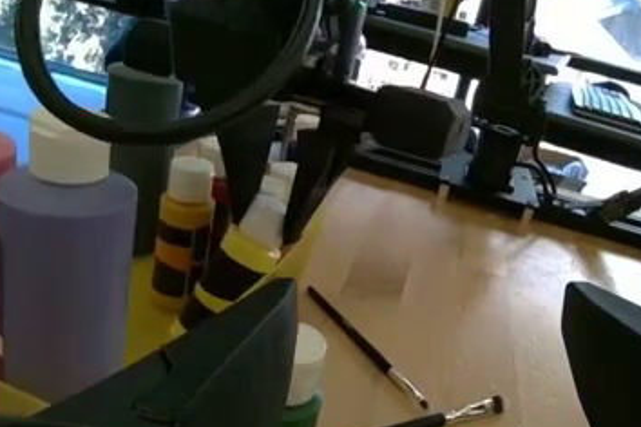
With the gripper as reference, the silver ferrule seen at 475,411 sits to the right.
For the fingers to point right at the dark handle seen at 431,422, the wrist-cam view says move down.
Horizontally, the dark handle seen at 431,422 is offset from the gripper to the right.
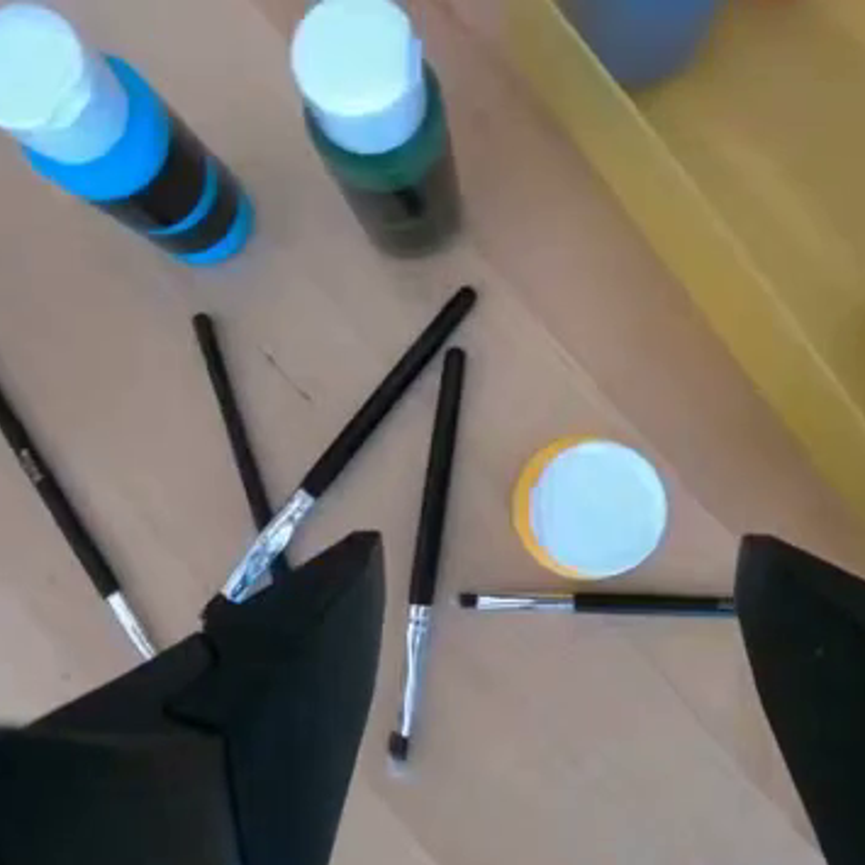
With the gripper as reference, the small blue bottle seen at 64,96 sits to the left.
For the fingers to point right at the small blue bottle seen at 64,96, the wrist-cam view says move up.
